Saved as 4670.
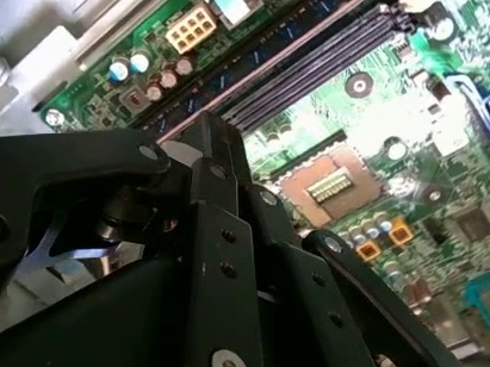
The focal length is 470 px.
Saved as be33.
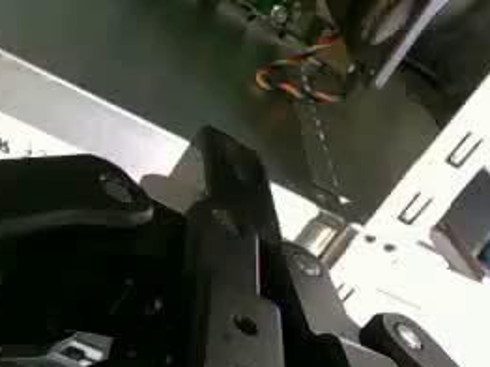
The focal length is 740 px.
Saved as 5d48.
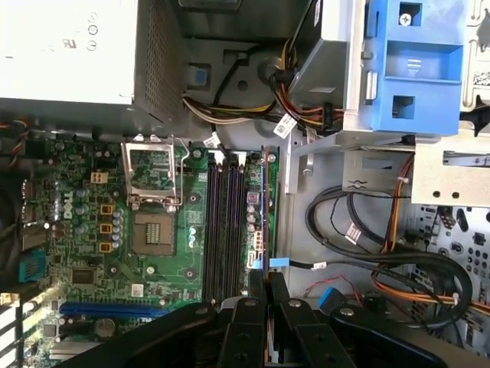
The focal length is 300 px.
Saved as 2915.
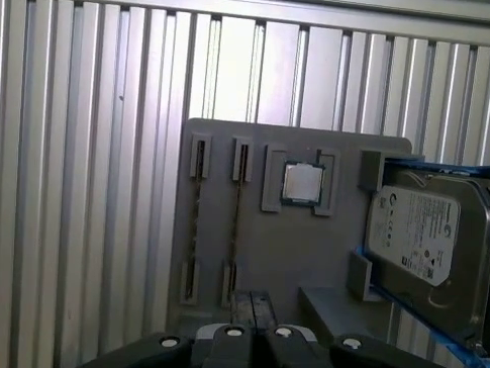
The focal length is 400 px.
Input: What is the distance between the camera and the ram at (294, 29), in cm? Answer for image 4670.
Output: 17.1cm
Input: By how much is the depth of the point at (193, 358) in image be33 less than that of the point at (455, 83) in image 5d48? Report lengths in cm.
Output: 6.0cm
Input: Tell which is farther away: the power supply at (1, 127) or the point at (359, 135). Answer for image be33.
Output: The point at (359, 135)
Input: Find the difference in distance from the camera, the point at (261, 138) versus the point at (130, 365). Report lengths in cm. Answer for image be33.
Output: 16.6cm
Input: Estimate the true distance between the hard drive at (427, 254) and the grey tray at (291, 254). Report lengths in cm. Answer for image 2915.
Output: 12.2cm
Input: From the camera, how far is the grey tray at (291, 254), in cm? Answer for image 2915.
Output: 36.6cm
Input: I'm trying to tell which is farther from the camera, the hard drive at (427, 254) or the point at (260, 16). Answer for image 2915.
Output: The point at (260, 16)
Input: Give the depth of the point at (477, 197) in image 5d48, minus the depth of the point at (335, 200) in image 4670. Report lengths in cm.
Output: -8.8cm
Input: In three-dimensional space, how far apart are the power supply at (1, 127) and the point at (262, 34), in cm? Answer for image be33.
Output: 17.1cm
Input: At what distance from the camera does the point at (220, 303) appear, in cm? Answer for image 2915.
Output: 36.3cm
